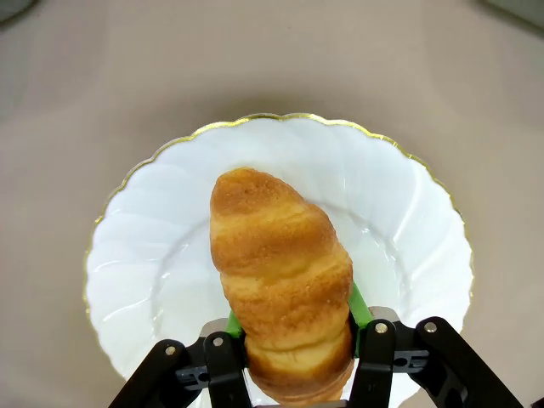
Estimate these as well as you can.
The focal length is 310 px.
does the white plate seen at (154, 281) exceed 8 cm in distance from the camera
Yes
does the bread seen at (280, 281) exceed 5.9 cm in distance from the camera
Yes
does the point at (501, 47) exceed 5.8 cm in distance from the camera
Yes
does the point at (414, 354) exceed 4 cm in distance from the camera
Yes
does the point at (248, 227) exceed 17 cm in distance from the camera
No
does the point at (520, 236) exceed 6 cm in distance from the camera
Yes
